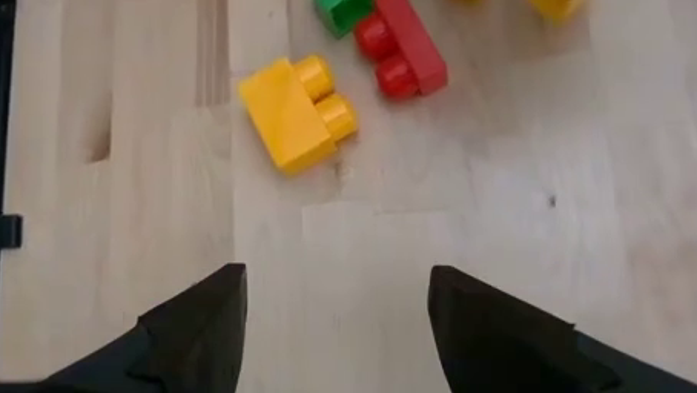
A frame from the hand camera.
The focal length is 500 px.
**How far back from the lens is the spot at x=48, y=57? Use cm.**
~36.8 centimetres

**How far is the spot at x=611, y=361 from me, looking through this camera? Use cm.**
~6.8 centimetres

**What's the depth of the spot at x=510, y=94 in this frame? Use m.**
~0.321 metres

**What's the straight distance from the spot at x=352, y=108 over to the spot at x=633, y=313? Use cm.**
~20.3 centimetres

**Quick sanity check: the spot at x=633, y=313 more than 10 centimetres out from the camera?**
Yes

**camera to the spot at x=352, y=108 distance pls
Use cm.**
~33.1 centimetres

